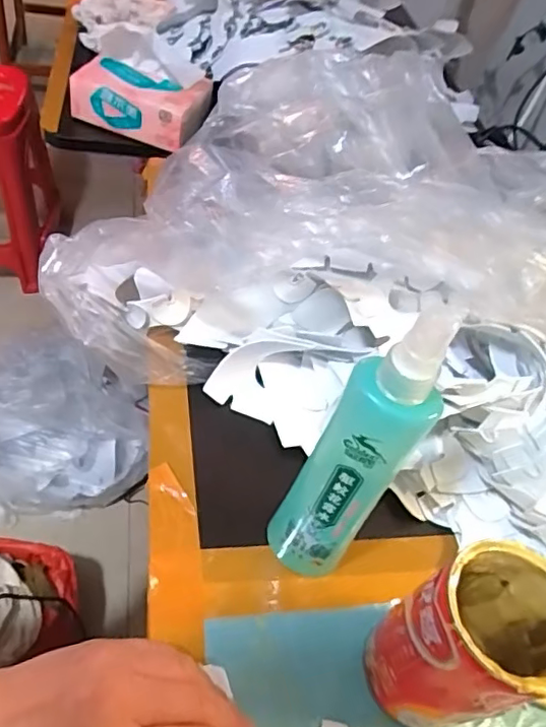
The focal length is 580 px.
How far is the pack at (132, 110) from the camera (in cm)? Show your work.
Endpoints: (69, 85), (206, 114)
Physical size ≈ 15.9 cm
Size in pixels = √((206 - 69)² + (114 - 85)²) = 140 px
Distance from the camera = focal length · physical size / size in pixels = 580 · 15.9 / 140 = 65.9 cm
